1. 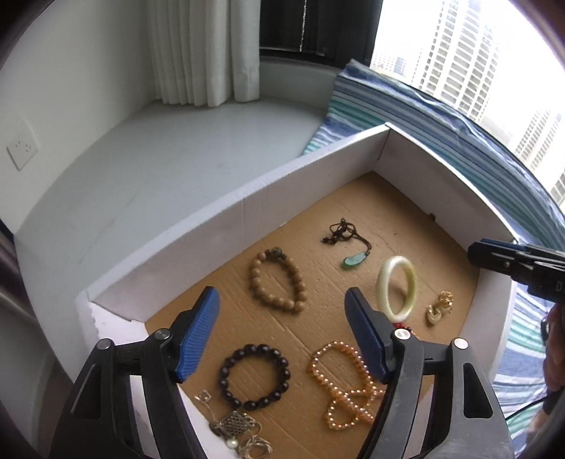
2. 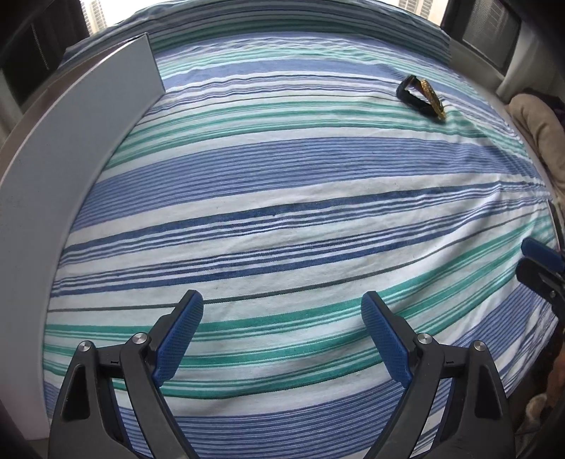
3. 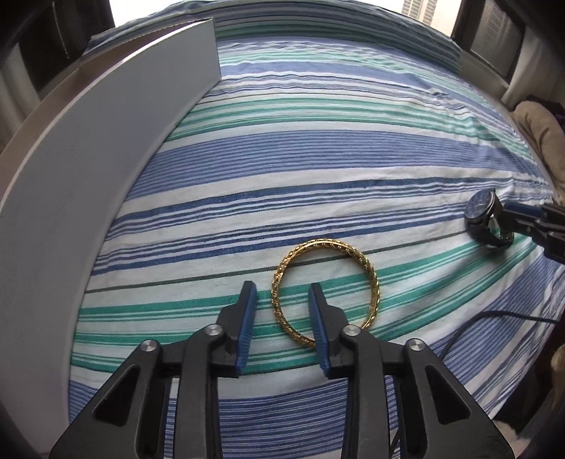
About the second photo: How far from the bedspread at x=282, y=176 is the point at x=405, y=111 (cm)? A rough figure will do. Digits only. 20
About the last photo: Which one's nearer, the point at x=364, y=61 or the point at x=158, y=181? point at x=158, y=181
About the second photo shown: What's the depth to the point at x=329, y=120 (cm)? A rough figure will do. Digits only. 19
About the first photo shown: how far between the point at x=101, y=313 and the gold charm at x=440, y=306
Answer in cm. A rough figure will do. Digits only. 38
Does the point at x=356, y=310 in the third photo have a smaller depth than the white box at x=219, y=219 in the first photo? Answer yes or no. Yes.
